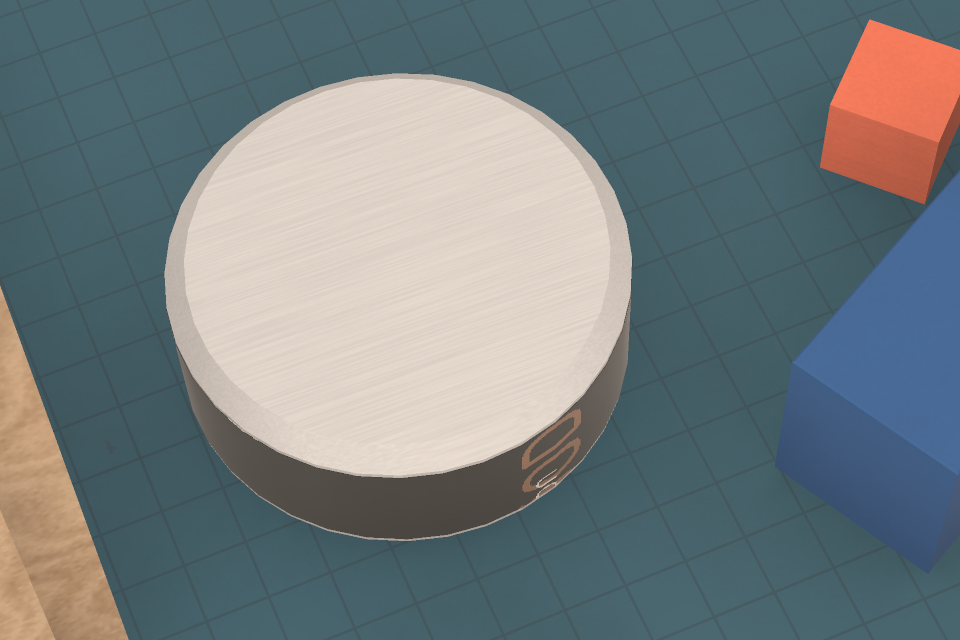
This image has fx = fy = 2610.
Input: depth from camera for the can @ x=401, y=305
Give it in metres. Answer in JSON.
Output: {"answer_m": 0.465}
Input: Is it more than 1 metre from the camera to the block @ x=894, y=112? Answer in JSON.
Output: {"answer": false}
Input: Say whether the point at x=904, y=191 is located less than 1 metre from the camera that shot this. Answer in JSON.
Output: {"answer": true}
